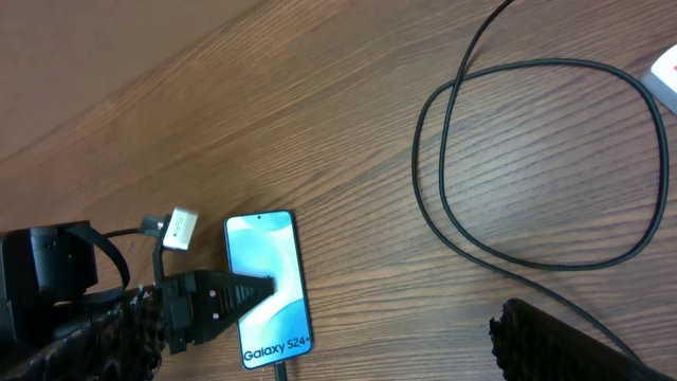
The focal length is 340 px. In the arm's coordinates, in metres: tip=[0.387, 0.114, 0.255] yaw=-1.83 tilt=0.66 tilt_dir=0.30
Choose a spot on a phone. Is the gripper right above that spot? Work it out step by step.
Phone: pixel (261, 242)
Where the gripper would land: (439, 254)
Error right in the image: about -0.182 m
Error up in the image: about 0.009 m
Image right, in the arm's axes = (cos(yaw), sin(yaw)) = (cos(-1.83), sin(-1.83)) = (-0.256, -0.967)
Image up, in the arm's axes = (-sin(yaw), cos(yaw)) = (0.967, -0.256)
Move = error right * image right + error up * image up = -0.182 * (-0.256, -0.967) + 0.009 * (0.967, -0.256) = (0.055, 0.174) m
Goal = tip + move = (0.387, 0.114) + (0.055, 0.174) = (0.442, 0.288) m
Distance to move = sqrt(0.055^2 + 0.174^2) = 0.182 m
Lined up (within 0.02 m)? 0.182 >= 0.02, so no
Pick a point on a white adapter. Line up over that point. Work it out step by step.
White adapter: pixel (659, 79)
Where the gripper would land: (439, 254)
Error right in the image: about 0.171 m
Error up in the image: about 0.139 m
Image right, in the arm's axes = (cos(yaw), sin(yaw)) = (cos(-1.83), sin(-1.83)) = (-0.256, -0.967)
Image up, in the arm's axes = (-sin(yaw), cos(yaw)) = (0.967, -0.256)
Move = error right * image right + error up * image up = 0.171 * (-0.256, -0.967) + 0.139 * (0.967, -0.256) = (0.091, -0.201) m
Goal = tip + move = (0.387, 0.114) + (0.091, -0.201) = (0.478, -0.087) m
Distance to move = sqrt(0.091^2 + (-0.201)^2) = 0.221 m
Lined up before moving (within 0.02 m)? 0.221 >= 0.02, so no
